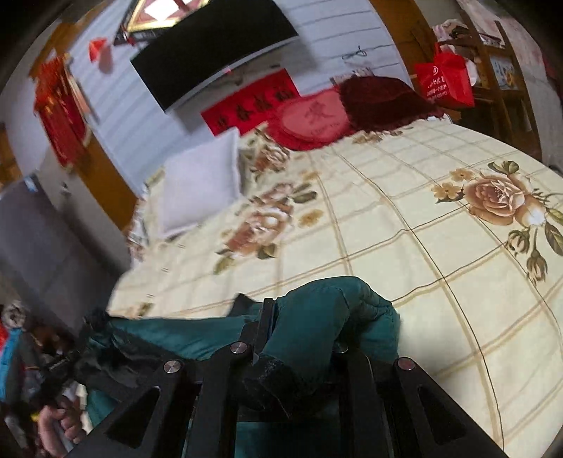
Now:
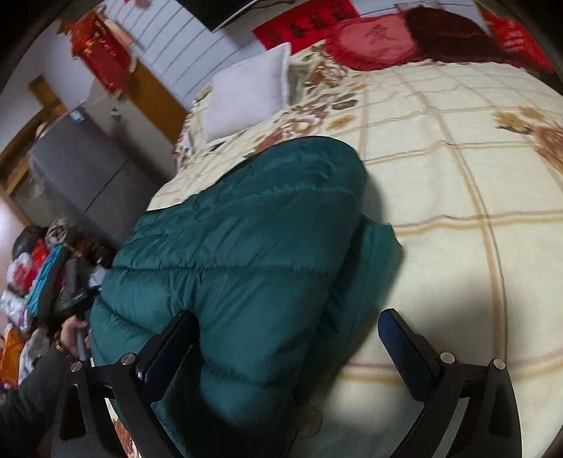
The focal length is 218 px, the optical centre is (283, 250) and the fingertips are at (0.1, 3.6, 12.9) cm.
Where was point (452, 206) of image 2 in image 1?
[421, 278]
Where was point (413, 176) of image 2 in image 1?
[388, 263]
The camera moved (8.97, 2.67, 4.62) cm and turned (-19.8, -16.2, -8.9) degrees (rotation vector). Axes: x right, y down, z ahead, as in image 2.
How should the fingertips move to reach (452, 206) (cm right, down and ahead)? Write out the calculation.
Same point in image 1: (421, 278)
Lens distortion: noticeable, but triangulation still works here
With the camera's turn undone = (421, 278) rotated by (19.8, 16.2, 8.9) degrees = (527, 232)
Parallax in x = 527 - 452 = 75 px
Pixels from centre = 527 - 283 = 244 px
Depth = (focal length * move right - pixels from centre * move ahead) / parallax = (218 * 8.97 - 244 * 4.62) / 75 = (1955.46 - 1127.28) / 75 = 828.18 / 75 = 11.0 cm
Right of the camera: about 11.1 cm
Down from the camera: about -2.9 cm
From the fingertips = (right, down, depth) - fingertips = (11.1, -2.9, 11.0) - (0.1, 3.6, 12.9) = (11.0, -6.5, -1.9) cm
Between the fingers? no
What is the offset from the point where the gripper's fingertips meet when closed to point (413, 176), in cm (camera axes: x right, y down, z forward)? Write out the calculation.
Same point in image 1: (388, 263)
Lens distortion: too large to triangulate
Depth: about 15.7 cm
Right of the camera: about 11.3 cm
Down from the camera: about -6.4 cm
From the fingertips = (right, down, depth) - fingertips = (11.3, -6.4, 15.7) - (0.1, 3.6, 12.9) = (11.2, -10.0, 2.8) cm
Between the fingers? no
